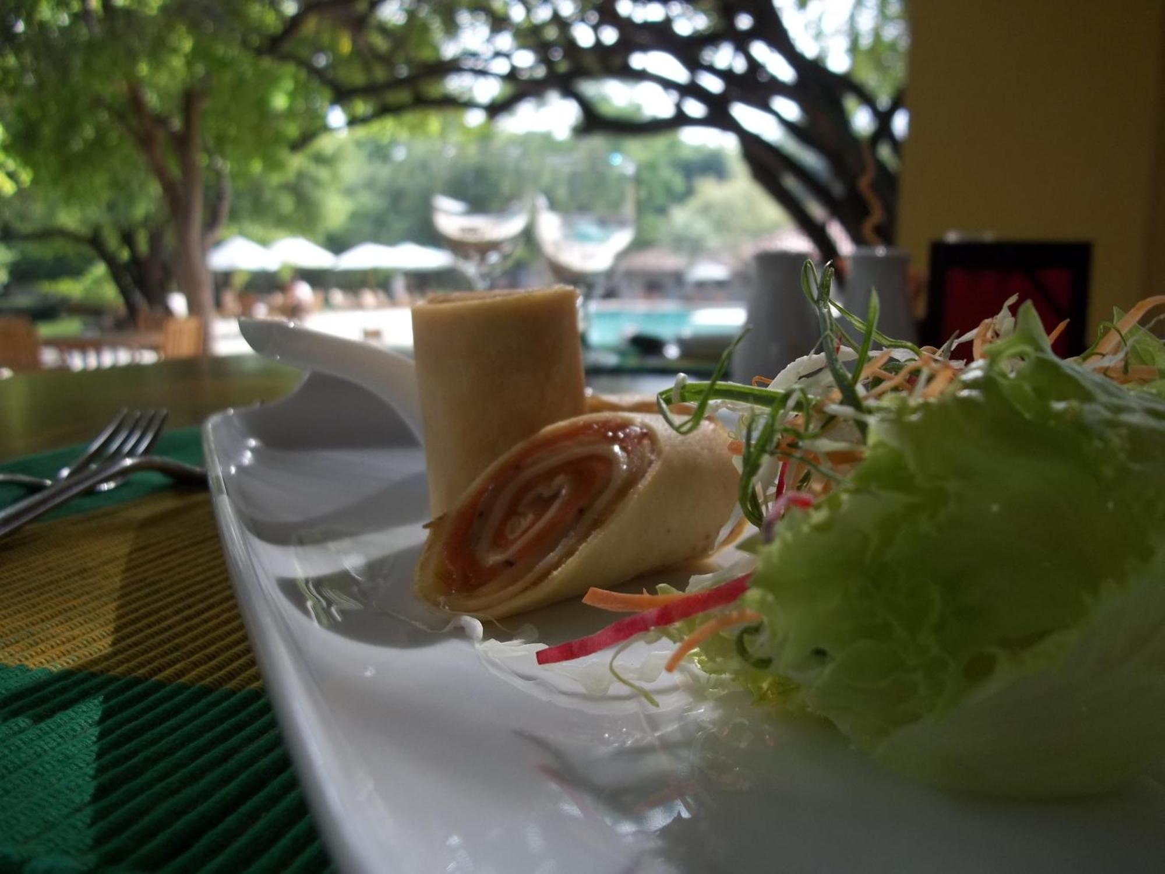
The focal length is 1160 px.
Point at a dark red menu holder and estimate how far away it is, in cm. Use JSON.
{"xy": [1004, 277], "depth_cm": 71.0}
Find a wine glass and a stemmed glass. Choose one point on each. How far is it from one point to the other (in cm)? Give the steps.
Wine glass: pixel (585, 220), depth ≈ 84.4 cm
Stemmed glass: pixel (481, 207), depth ≈ 88.6 cm
Offset across the image ≈ 8.1 cm
Depth offset = 88.6 - 84.4 = 4.2 cm
Total distance = √(offset across the image² + depth offset²) = √(8.1² + 4.2²) = 9.1 cm
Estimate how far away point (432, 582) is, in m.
0.435
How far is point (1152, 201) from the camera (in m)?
1.264
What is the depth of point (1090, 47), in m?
1.259
